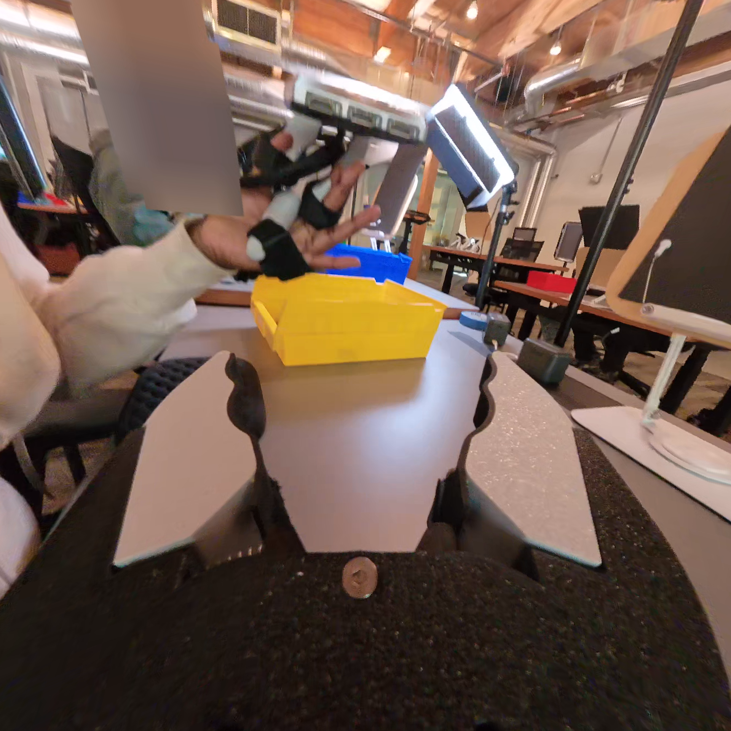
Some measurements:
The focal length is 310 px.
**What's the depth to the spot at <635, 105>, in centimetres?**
398.7 cm

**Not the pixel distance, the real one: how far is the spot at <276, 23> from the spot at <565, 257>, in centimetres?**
397.3 cm

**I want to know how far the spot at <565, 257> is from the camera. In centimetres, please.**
275.8 cm

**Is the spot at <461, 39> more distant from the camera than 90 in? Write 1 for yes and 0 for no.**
1

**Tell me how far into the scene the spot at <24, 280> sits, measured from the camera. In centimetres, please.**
27.8 cm

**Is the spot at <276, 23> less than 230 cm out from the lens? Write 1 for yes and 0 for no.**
0

